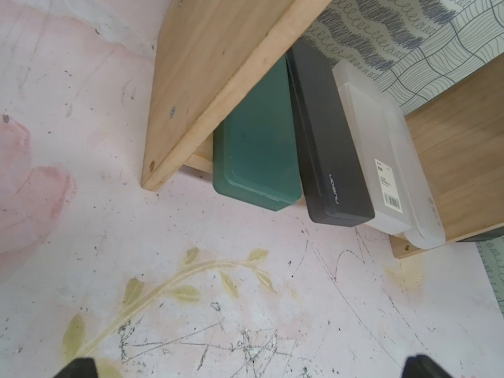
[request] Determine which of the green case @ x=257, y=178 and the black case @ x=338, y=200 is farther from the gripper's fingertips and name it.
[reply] the black case
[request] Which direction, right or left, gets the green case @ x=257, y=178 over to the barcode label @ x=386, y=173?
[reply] right
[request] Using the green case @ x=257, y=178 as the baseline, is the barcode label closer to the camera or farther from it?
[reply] farther
